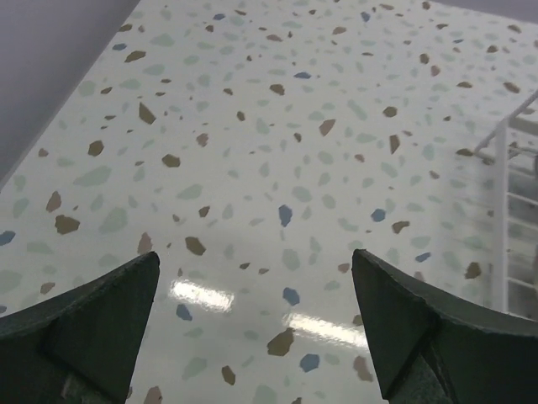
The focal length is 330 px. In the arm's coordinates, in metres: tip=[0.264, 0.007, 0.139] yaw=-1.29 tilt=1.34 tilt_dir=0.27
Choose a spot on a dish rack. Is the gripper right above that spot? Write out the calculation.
Dish rack: pixel (522, 176)
Going straight down, the gripper lands at: (253, 313)
Offset right in the picture ≈ 0.280 m
Offset up in the picture ≈ 0.142 m
Picture right, in the arm's axes = (cos(yaw), sin(yaw)) = (cos(-1.29), sin(-1.29)) = (0.277, -0.961)
Picture up, in the arm's axes = (-sin(yaw), cos(yaw)) = (0.961, 0.277)
Move = offset right * picture right + offset up * picture up = 0.280 * (0.277, -0.961) + 0.142 * (0.961, 0.277) = (0.214, -0.230) m
Goal = tip + move = (0.264, 0.007) + (0.214, -0.230) = (0.478, -0.223) m
Distance to move = sqrt(0.214^2 + (-0.230)^2) = 0.314 m
Lined up (within 0.02 m)? 0.314 >= 0.02, so no
